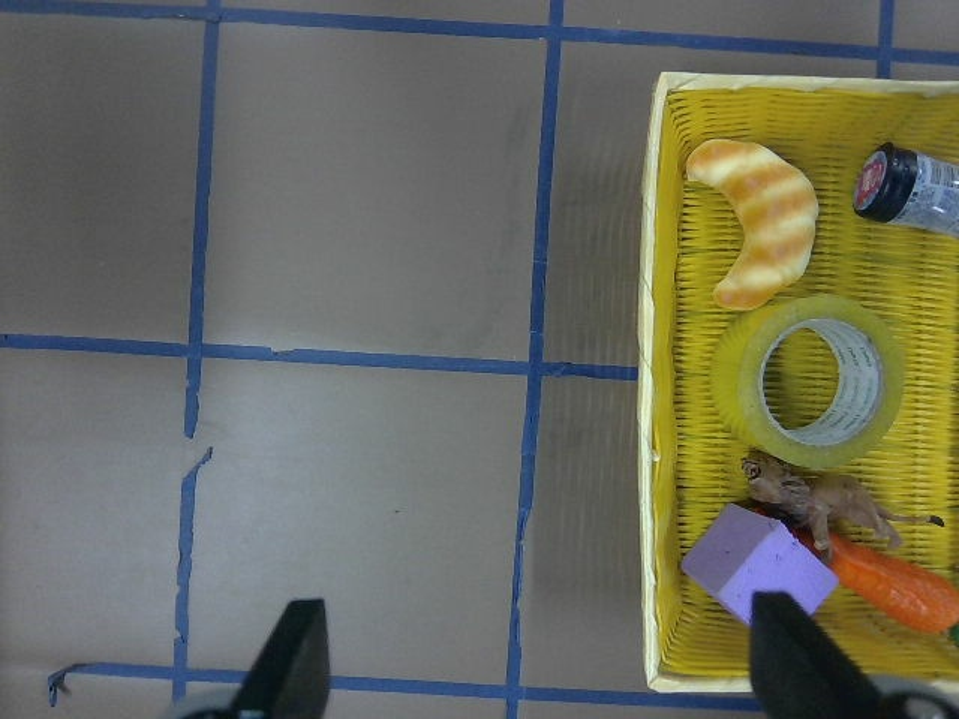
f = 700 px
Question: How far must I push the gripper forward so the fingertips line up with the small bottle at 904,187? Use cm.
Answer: Looks like 29.6 centimeters.

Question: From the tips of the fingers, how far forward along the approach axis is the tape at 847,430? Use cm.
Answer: The tape at 847,430: 29.4 centimeters.

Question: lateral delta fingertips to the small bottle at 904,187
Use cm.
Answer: For the small bottle at 904,187: 25.2 centimeters to the right.

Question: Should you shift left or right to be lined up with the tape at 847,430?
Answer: My answer: right.

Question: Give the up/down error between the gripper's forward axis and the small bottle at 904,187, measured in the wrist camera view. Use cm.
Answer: 13.8 centimeters up.

